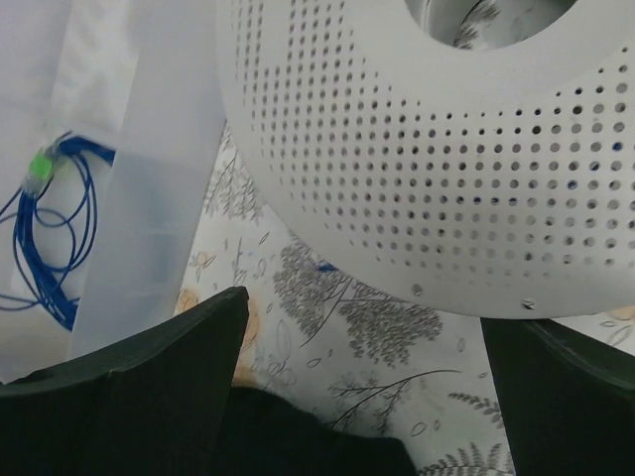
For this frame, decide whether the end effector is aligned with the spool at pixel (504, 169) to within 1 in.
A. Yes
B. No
B
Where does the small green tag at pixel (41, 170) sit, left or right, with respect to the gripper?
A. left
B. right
A
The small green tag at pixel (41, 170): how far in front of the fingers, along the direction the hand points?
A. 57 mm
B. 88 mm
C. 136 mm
C
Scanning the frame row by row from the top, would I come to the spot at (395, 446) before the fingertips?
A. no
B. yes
A
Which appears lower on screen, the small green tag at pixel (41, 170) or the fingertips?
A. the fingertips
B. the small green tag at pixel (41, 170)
A
